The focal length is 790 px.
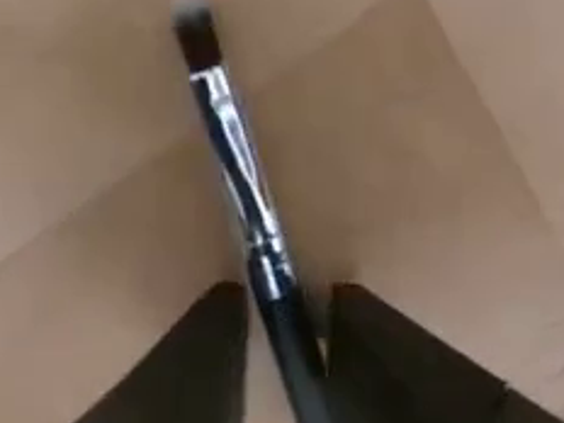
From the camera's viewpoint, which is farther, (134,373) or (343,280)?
(343,280)

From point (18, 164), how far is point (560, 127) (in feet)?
0.205

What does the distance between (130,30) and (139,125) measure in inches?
0.41

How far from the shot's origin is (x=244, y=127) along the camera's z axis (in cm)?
8.9

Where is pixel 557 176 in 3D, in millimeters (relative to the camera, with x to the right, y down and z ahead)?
(33, -4, 97)

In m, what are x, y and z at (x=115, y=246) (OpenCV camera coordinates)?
(-0.020, 0.004, 0.093)

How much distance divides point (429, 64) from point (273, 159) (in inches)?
0.79

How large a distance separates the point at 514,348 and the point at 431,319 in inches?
0.51

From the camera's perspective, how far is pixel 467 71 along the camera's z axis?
90 mm

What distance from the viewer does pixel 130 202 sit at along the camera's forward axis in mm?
91

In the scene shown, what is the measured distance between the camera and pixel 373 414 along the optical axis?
0.262 feet

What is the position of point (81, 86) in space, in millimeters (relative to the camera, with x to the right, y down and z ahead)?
(-22, -14, 85)

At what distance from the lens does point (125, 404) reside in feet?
0.231

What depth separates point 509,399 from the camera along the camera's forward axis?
7.3 cm

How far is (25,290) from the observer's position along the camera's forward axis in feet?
0.309

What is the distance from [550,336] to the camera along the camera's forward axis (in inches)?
4.18

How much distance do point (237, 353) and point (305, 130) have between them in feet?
0.086

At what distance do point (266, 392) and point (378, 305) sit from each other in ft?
0.062

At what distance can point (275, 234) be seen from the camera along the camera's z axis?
9.4cm
